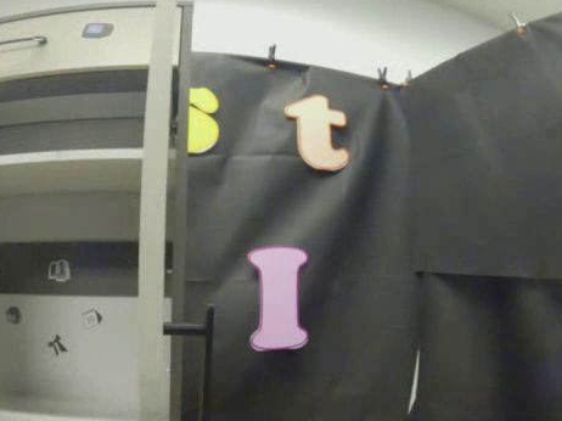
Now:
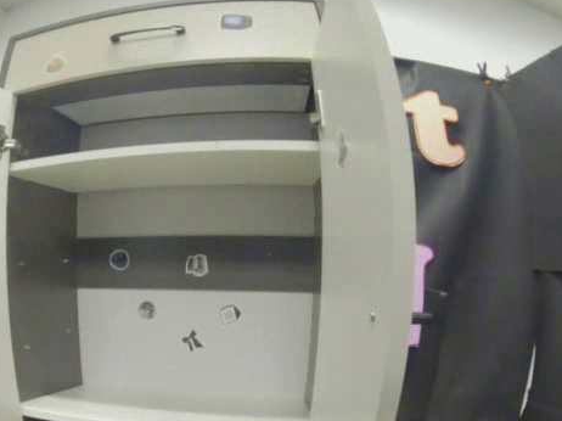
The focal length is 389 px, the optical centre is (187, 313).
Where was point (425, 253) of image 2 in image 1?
[297, 257]
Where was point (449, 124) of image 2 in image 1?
[335, 129]
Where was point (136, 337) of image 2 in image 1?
[4, 342]
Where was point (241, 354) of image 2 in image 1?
[104, 358]
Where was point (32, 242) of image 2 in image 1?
out of view
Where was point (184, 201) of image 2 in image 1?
[48, 207]
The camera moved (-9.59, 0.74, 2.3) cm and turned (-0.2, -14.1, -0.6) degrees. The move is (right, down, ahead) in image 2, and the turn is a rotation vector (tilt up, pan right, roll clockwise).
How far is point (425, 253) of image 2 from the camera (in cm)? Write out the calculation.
Same point in image 1: (297, 257)
Lens distortion: too large to triangulate
Estimated depth ≈ 93.6 cm
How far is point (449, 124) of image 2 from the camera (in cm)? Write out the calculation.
Same point in image 1: (335, 129)
Lens distortion: too large to triangulate
Estimated depth ≈ 85.1 cm
